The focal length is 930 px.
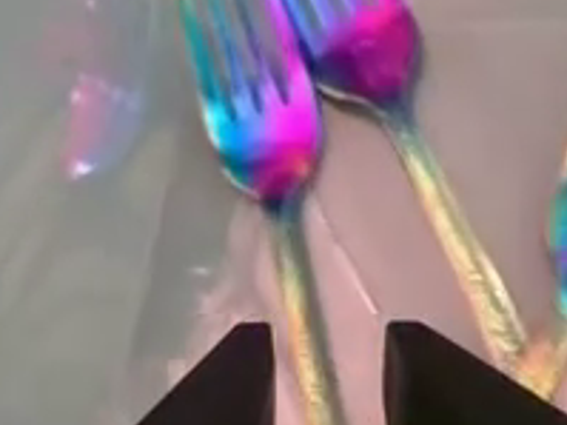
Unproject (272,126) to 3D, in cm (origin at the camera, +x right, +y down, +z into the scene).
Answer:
(-0.2, -1.7, 17.9)

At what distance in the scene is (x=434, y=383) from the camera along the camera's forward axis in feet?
0.291

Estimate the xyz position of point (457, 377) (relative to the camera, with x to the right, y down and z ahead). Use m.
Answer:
(0.016, 0.016, 0.089)

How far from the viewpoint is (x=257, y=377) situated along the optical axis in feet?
0.291

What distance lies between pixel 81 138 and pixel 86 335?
0.150 ft

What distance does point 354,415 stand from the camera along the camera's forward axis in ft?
0.559

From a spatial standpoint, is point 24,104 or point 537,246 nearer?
point 537,246

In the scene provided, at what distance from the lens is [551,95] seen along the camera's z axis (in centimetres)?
17.8

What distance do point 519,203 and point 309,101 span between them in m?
0.044

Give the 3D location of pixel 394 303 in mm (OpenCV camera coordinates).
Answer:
(21, 17, 174)

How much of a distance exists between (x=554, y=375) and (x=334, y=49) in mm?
72

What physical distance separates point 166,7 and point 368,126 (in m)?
0.059

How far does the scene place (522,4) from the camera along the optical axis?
0.186m

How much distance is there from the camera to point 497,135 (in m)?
0.179

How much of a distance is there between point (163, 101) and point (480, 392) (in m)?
0.133

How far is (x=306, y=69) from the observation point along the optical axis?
0.183 metres

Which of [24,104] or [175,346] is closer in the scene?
[175,346]

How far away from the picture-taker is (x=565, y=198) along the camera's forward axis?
0.163 m

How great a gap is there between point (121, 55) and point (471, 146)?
84mm

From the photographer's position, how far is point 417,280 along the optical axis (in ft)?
0.573
